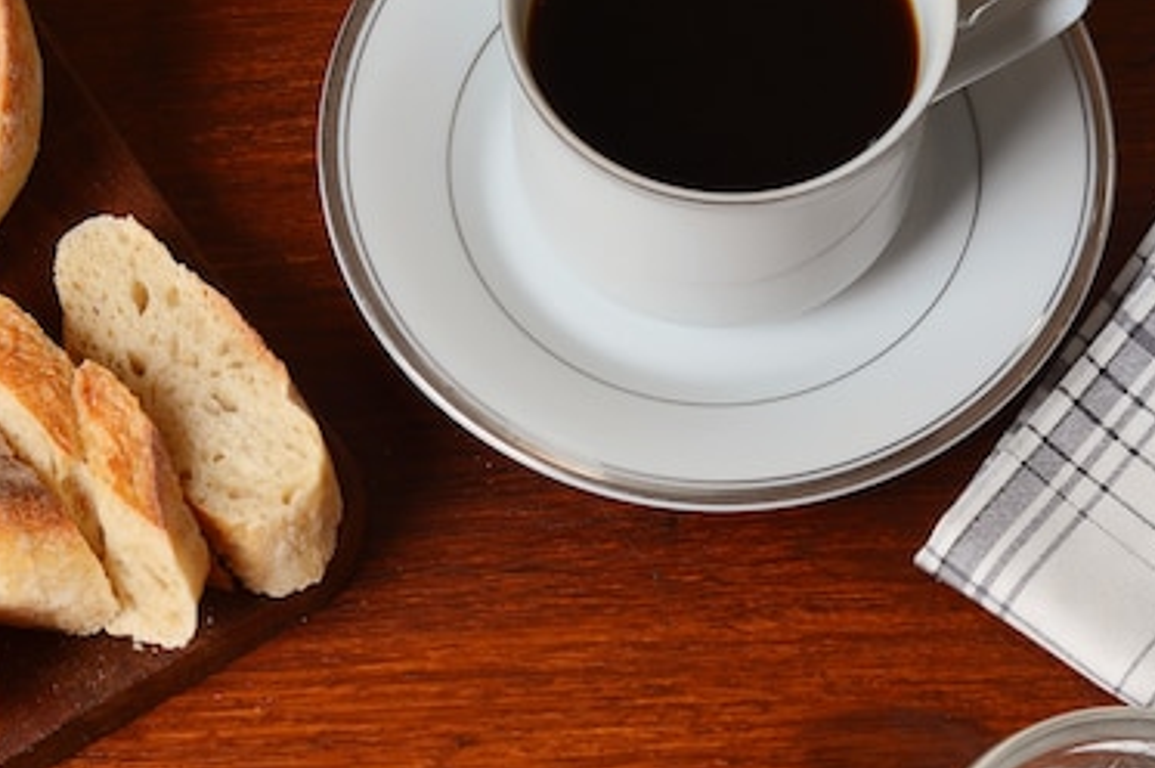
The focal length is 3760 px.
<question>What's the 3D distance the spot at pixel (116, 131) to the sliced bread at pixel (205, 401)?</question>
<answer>7.1cm</answer>
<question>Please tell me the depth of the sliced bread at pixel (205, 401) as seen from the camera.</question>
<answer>73.4cm</answer>
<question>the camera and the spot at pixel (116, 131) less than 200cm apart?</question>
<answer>yep</answer>
